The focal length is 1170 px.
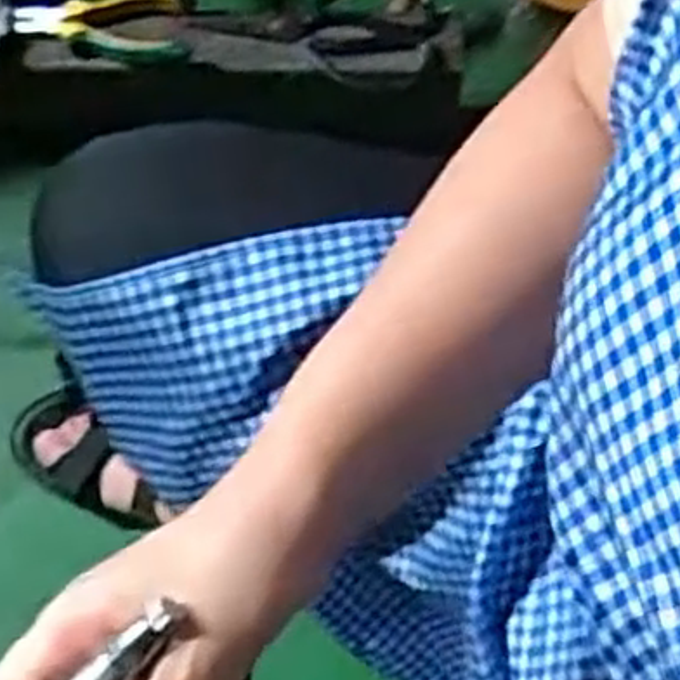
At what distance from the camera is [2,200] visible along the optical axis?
3.702 ft

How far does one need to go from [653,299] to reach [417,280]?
14.2 cm

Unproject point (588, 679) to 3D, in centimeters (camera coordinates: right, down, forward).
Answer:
(10.8, 14.7, 50.9)

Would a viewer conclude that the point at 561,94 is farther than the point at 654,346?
Yes

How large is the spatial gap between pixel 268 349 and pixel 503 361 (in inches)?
6.64

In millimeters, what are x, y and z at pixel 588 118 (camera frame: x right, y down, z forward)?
(96, -85, 443)

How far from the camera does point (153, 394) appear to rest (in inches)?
23.85

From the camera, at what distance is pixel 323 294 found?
56.2cm

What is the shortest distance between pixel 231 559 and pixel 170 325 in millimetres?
229

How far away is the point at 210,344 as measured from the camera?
58.0 centimetres

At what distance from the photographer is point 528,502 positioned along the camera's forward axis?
21.31 inches

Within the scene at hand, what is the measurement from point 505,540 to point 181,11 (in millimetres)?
629

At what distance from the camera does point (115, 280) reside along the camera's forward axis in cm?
58.8

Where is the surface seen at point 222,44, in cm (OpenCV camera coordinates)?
(-9.9, -25.2, 98.9)

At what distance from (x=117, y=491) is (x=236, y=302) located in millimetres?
475

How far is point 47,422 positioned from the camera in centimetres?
107.7

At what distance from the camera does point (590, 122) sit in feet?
1.453

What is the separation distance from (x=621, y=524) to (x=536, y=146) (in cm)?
17.6

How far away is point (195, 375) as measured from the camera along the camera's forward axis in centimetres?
59.2
